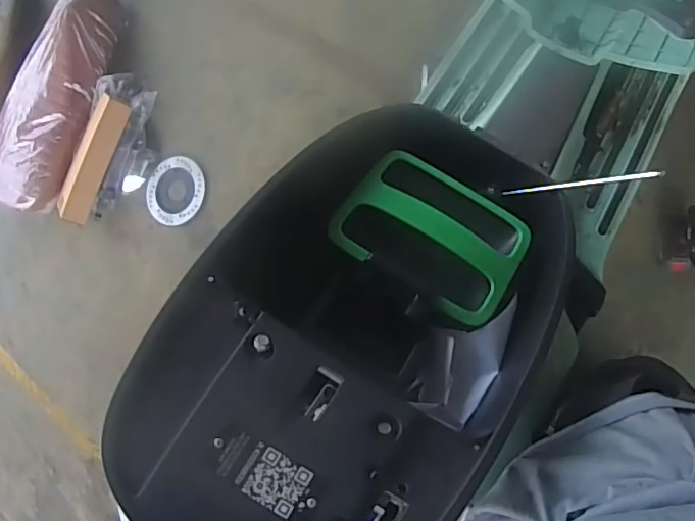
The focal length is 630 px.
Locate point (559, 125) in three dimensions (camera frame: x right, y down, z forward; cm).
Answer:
(34.1, -22.0, 96.5)

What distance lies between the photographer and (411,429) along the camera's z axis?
0.448m

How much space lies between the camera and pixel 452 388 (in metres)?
0.566

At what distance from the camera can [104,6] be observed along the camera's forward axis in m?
1.596

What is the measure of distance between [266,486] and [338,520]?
0.054m

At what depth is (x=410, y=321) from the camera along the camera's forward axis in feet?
1.827

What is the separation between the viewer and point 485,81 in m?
1.042

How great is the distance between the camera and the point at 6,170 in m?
1.578

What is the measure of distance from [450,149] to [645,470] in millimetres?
380

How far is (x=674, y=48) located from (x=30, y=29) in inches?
70.41

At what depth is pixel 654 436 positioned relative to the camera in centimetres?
44.7

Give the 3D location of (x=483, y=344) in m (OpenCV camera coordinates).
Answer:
(0.124, 0.078, 0.570)

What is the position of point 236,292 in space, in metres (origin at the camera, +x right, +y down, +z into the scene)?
(-0.088, 0.026, 0.494)

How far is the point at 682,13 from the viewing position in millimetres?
753

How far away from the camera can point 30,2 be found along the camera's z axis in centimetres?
171.8
